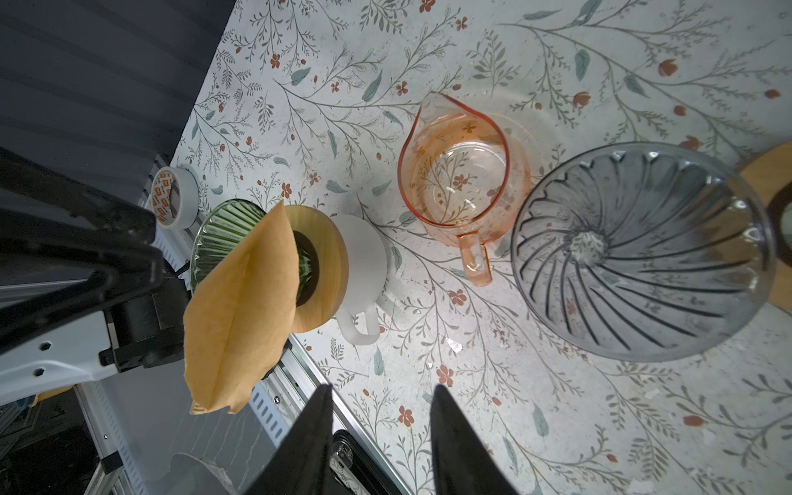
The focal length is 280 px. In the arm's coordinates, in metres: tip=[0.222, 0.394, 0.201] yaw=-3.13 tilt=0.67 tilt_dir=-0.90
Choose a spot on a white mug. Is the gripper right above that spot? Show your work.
White mug: pixel (363, 265)
Where the gripper would land: (467, 306)
Error right in the picture: about -0.090 m
Error up in the picture: about 0.038 m
Picture right, in the arm's axes = (cos(yaw), sin(yaw)) = (cos(-3.13), sin(-3.13)) = (-1.000, -0.012)
Picture up, in the arm's axes = (-sin(yaw), cos(yaw)) = (0.012, -1.000)
Move = error right * picture right + error up * picture up = -0.090 * (-1.000, -0.012) + 0.038 * (0.012, -1.000) = (0.090, -0.037) m
New position = tip + move = (0.222, 0.394) + (0.090, -0.037) = (0.312, 0.357) m
Length of the move = sqrt(0.090^2 + (-0.037)^2) = 0.097 m
Lined up (within 0.02 m)? 0.097 >= 0.02, so no
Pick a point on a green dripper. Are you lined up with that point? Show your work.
Green dripper: pixel (223, 228)
Where the gripper would land: (467, 306)
Error right in the picture: about -0.149 m
Error up in the picture: about 0.066 m
Picture right, in the arm's axes = (cos(yaw), sin(yaw)) = (cos(-3.13), sin(-3.13)) = (-1.000, -0.012)
Picture up, in the arm's axes = (-sin(yaw), cos(yaw)) = (0.012, -1.000)
Move = error right * picture right + error up * picture up = -0.149 * (-1.000, -0.012) + 0.066 * (0.012, -1.000) = (0.150, -0.064) m
New position = tip + move = (0.222, 0.394) + (0.150, -0.064) = (0.372, 0.330) m
Length of the move = sqrt(0.150^2 + (-0.064)^2) = 0.163 m
Lined up (within 0.02 m)? 0.163 >= 0.02, so no
